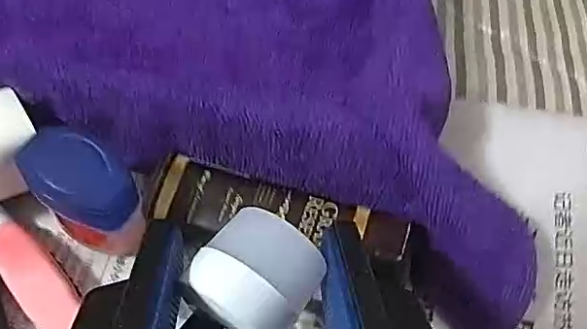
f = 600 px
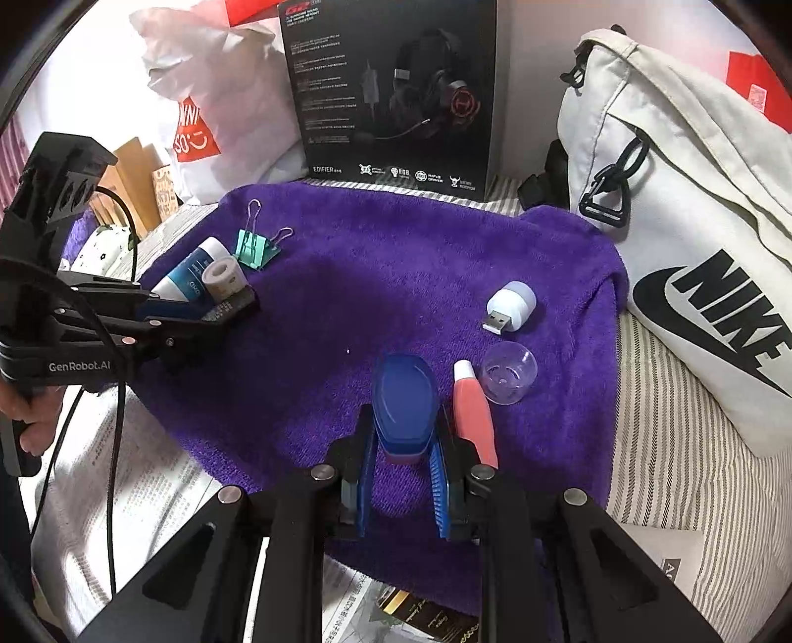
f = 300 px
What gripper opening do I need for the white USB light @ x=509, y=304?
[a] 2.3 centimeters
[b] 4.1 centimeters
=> a
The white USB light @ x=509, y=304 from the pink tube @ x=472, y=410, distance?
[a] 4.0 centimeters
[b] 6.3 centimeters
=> b
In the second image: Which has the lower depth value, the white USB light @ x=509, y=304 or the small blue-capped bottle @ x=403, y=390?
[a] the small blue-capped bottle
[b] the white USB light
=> a
